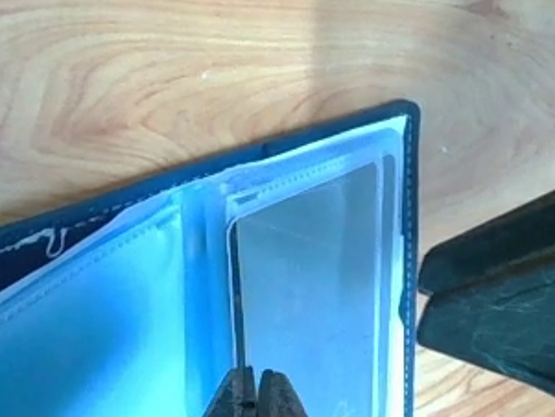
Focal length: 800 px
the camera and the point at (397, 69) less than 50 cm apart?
Yes

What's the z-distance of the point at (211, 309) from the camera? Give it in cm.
17.1 cm from the camera.

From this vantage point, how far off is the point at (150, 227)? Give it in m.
The camera is 0.155 m from the point at (150, 227).

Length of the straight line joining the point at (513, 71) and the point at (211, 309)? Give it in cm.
Close to 13.4 cm.

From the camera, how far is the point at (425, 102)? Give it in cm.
Its depth is about 22.0 cm.

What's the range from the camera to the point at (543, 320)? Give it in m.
0.173 m or so.

